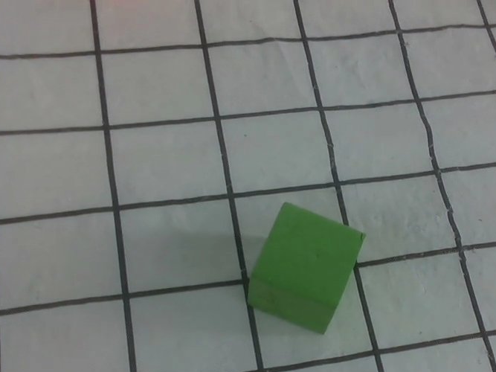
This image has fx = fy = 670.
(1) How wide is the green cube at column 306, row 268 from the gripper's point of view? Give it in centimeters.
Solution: 3.5 centimeters
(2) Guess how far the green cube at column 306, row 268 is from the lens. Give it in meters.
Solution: 0.251 meters
